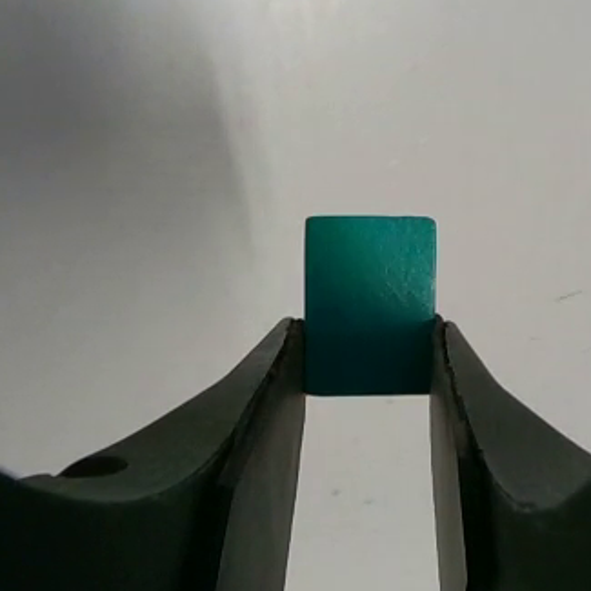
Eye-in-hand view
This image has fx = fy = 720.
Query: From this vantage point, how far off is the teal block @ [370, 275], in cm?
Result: 14.4
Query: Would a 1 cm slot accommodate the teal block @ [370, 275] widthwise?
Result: No
